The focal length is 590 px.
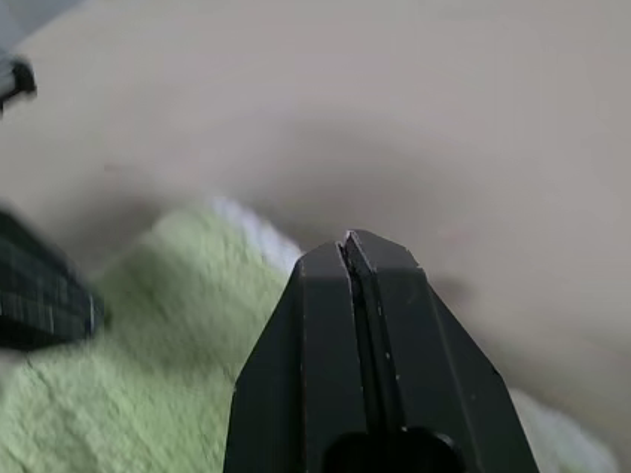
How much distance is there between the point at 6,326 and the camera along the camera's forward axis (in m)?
0.108

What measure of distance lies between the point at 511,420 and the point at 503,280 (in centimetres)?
11.5

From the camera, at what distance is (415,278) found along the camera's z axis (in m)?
0.077

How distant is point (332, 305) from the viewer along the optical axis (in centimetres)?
7.2

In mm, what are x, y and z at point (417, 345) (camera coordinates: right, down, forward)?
(11, 12, 66)

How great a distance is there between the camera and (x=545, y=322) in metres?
0.159

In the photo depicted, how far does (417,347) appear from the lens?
6.6 cm

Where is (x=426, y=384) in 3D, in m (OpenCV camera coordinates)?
(0.012, 0.015, 0.063)

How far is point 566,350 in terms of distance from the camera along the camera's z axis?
152mm

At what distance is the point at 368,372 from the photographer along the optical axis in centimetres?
6.6

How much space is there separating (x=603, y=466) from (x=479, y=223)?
8.9 centimetres

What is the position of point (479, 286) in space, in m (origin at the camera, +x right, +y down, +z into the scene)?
(0.048, 0.014, 0.174)

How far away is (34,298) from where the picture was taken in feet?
0.357

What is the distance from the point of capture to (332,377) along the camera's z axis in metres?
0.064
